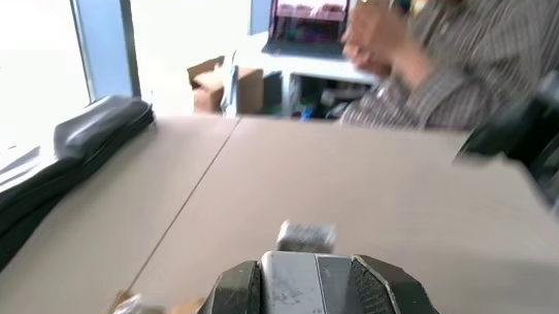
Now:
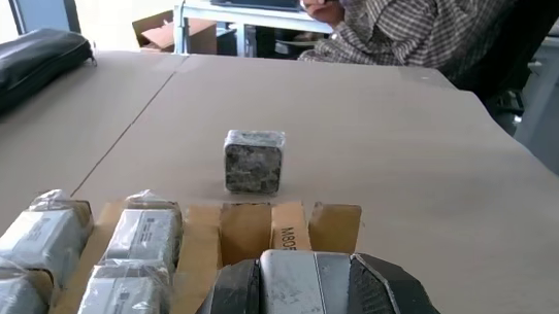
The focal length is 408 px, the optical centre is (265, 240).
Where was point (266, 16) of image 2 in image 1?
[312, 65]
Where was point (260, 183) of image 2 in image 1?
hidden
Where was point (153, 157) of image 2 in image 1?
[210, 235]
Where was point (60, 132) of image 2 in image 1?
[126, 204]
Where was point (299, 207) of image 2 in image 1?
out of view
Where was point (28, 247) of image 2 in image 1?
out of view
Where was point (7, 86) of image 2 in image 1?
[84, 161]
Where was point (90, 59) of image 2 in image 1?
[152, 124]
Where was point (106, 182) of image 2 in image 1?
[169, 262]
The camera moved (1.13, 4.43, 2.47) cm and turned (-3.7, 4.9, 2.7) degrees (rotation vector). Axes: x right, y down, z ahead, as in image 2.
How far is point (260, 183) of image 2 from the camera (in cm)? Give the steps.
In image 1: hidden, so can't triangulate
Estimated depth ~ 29.1 cm
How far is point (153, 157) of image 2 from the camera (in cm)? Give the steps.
In image 1: (210, 235)
Lens distortion: small
Corrected for the turn = (210, 235) rotated by (3.7, -4.9, -2.7) degrees = (173, 212)
Disparity in y = 212 - 157 = 55 px
Pixels from centre = 212 - 240 = -28 px
Depth = (focal length * move down - pixels from centre * move ahead) / disparity = (408 * 4.43 - (-28) * 2.47) / 55 = (1807.44 - (-69.16)) / 55 = 1876.6 / 55 = 34.1 cm
